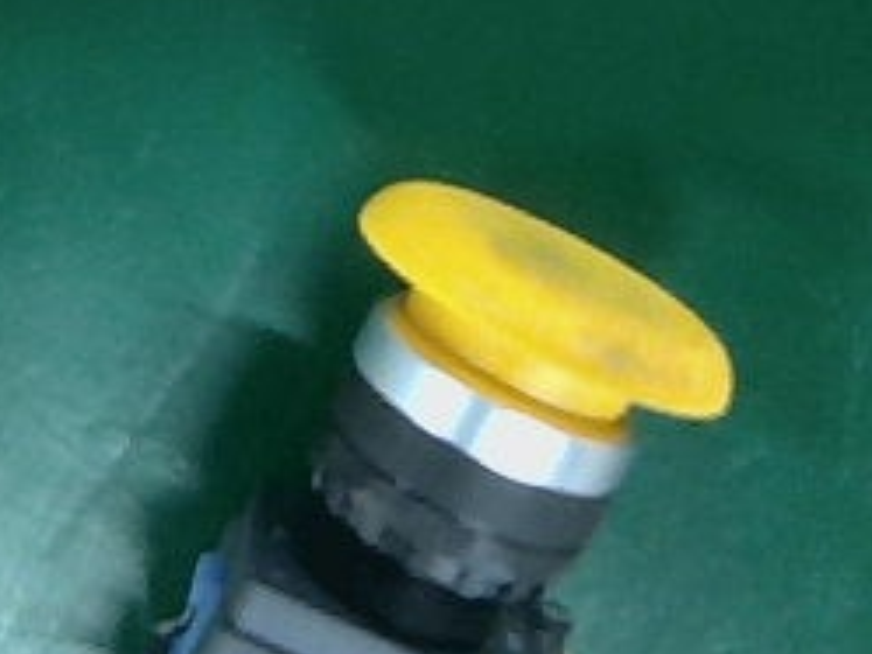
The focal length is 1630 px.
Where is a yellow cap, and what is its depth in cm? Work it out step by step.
Location: (516, 295)
Endpoints: (366, 237), (726, 400)
Size in the image = √((726 - 366)² + (400 - 237)²) = 395 px
Physical size ≈ 3.9 cm
Distance from the camera = focal length × physical size / size in the image = 1630 × 3.9 / 395 = 16.1 cm
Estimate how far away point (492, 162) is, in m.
0.172
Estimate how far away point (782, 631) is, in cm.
17.6
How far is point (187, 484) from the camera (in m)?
0.176
